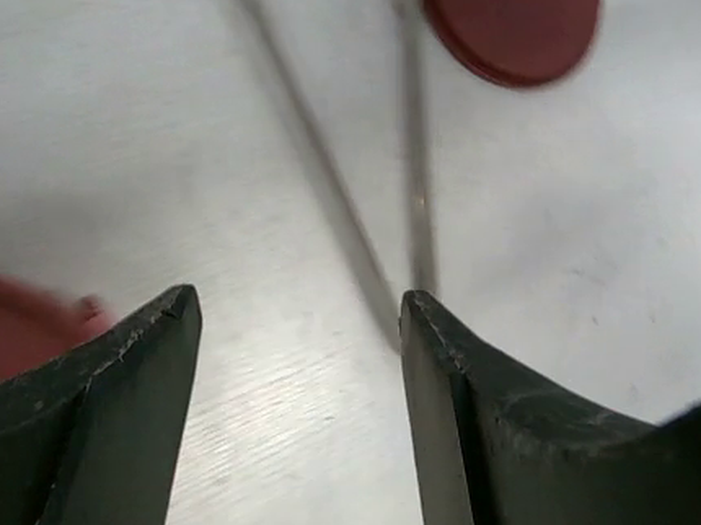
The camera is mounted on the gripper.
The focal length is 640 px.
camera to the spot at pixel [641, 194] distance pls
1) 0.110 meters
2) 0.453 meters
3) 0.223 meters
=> 2
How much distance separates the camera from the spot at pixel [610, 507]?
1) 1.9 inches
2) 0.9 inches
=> 1
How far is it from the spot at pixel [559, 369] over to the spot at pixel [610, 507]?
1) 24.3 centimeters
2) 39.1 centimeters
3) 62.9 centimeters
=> 2
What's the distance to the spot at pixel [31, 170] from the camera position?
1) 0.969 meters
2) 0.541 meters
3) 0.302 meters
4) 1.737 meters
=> 3
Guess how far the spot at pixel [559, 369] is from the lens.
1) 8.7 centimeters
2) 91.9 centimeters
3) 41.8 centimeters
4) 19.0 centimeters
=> 3
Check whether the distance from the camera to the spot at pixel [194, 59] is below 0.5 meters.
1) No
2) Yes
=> 2
